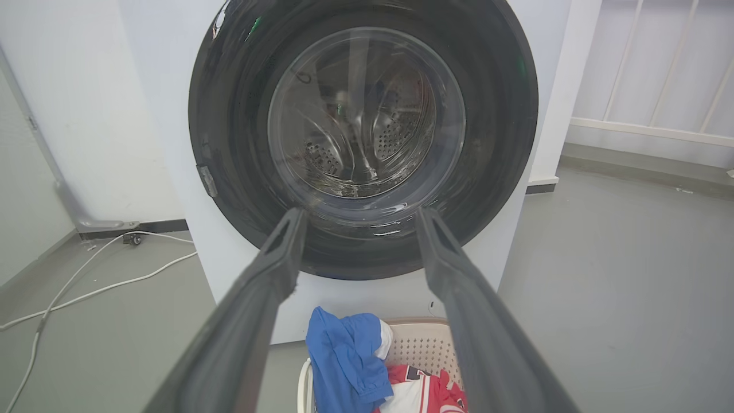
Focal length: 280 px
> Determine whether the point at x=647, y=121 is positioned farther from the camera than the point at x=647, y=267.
Yes.
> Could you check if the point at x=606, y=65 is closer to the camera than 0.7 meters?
No.
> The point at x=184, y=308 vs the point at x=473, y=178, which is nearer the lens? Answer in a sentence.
In this photo, of the point at x=184, y=308 and the point at x=473, y=178, the one closer to the camera is the point at x=473, y=178.
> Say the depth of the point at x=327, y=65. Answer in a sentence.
From the viewpoint of this photo, the point at x=327, y=65 is 0.397 meters away.
